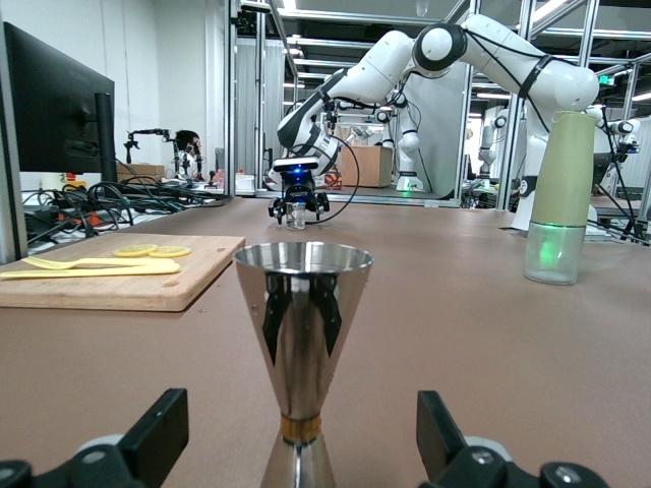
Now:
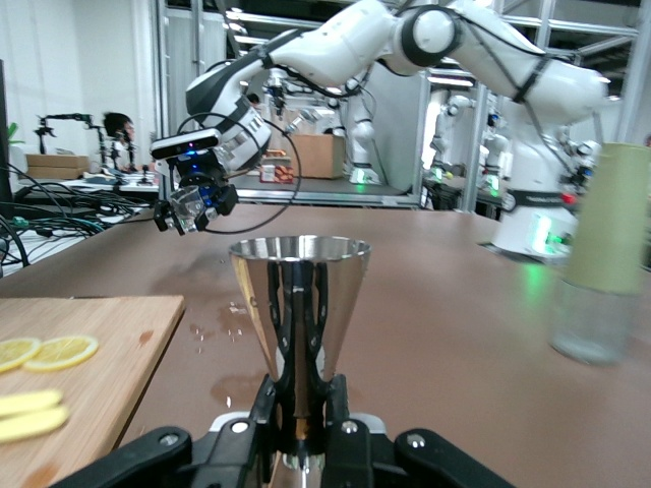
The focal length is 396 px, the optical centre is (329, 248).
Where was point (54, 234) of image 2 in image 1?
[146, 211]
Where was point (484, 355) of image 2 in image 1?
[465, 275]
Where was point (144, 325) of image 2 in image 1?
[219, 246]
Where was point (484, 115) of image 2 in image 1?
[517, 119]
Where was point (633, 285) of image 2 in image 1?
[580, 218]
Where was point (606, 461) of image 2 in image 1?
[523, 313]
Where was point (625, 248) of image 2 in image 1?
[571, 191]
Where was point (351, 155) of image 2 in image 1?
[398, 165]
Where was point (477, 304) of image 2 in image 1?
[476, 255]
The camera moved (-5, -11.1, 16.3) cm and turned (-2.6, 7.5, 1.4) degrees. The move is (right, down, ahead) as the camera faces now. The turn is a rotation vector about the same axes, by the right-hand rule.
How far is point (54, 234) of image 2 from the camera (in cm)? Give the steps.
Same point in image 1: (146, 211)
Lens distortion: small
Without the rotation = (146, 211) rotated by (2.6, -7.5, -1.4) degrees = (76, 195)
Disparity in y = 195 − 234 = -39 px
Pixels from centre = 195 − 248 = -53 px
Depth = (focal length × move down − pixels from centre × move ahead) ÷ disparity = (396 × (-11.1) − (-53) × 16.3) ÷ (-39) = (-4395.6 − (-863.9)) ÷ (-39) = -3531.7 ÷ (-39) = 90.6 cm
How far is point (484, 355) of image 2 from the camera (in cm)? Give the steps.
Same point in image 1: (465, 275)
Lens distortion: small
Without the rotation = (465, 275) rotated by (2.6, -7.5, -1.4) degrees = (409, 254)
Disparity in y = 254 − 355 = -101 px
Pixels from centre = 254 − 248 = 6 px
Depth = (focal length × move down − pixels from centre × move ahead) ÷ disparity = (396 × (-11.1) − 6 × 16.3) ÷ (-101) = (-4395.6 − 97.8) ÷ (-101) = -4493.4 ÷ (-101) = 44.5 cm
